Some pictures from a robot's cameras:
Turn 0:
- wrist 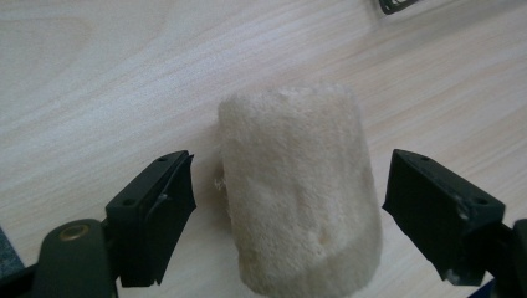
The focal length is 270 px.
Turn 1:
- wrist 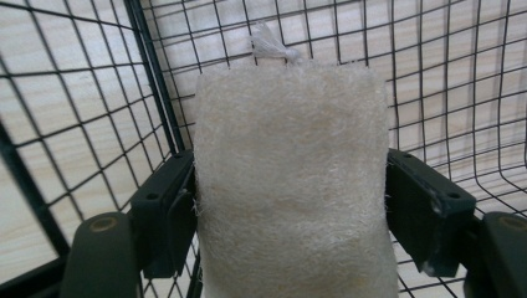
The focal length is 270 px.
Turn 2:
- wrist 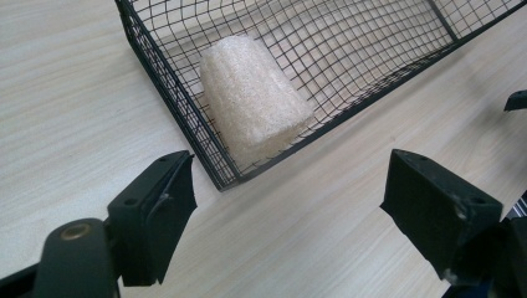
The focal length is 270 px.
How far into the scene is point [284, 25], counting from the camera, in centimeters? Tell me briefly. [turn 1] Roughly 12.0 cm.
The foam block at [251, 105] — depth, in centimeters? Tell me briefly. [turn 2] Its depth is about 17.5 cm.
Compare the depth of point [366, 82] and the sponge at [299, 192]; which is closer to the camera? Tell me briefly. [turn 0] The closer one is the sponge at [299, 192].
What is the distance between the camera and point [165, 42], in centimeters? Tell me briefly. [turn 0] Its depth is about 13.5 cm.
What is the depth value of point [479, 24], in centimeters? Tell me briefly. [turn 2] Point [479, 24] sits about 37.3 cm away.
